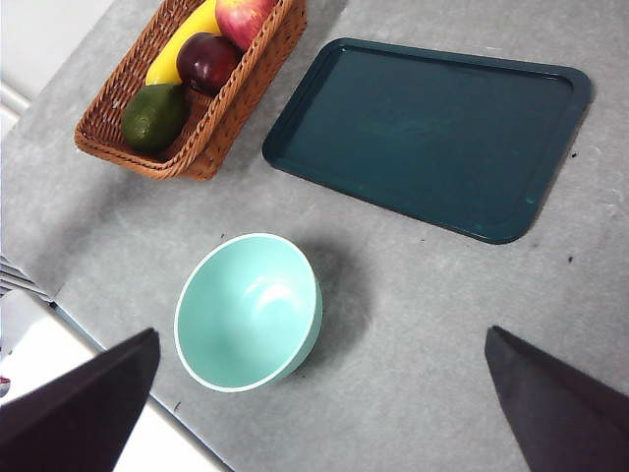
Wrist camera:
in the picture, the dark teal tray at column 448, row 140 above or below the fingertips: above
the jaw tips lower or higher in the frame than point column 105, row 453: higher
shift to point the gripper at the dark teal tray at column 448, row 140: right 11 centimeters; up 1 centimeter
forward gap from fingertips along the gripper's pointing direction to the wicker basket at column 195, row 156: 31 centimeters
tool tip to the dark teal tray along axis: 28 centimeters
